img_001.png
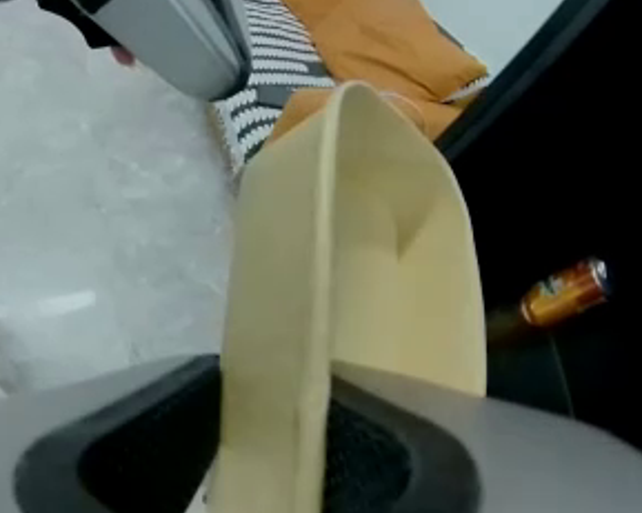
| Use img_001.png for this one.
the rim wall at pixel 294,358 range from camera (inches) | 3.7 |
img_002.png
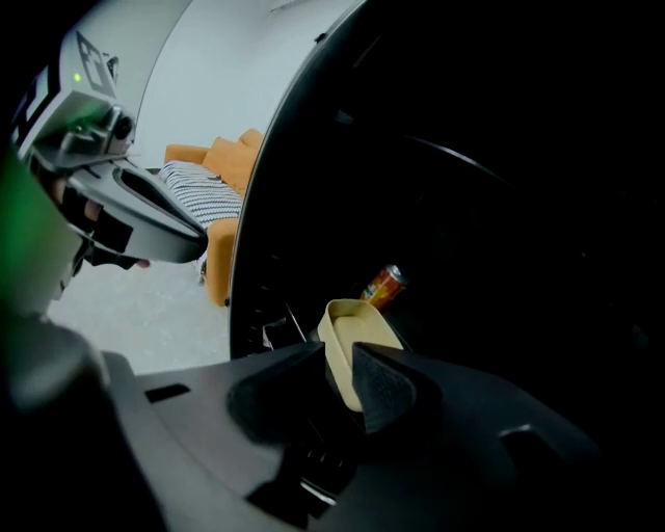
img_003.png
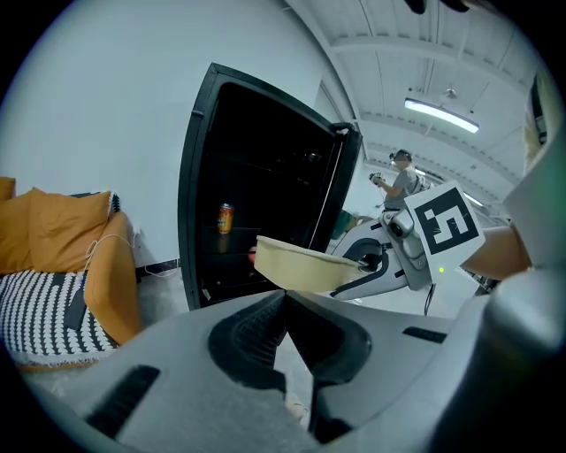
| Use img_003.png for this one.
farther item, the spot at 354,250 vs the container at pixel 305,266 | spot at 354,250 |
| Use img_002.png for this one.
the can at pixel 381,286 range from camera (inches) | 11.5 |
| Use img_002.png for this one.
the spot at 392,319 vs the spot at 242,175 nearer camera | spot at 392,319 |
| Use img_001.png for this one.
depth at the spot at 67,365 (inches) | 22.8 |
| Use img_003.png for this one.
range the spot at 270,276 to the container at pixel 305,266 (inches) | 1.7 |
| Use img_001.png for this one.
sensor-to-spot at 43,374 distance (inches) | 21.5 |
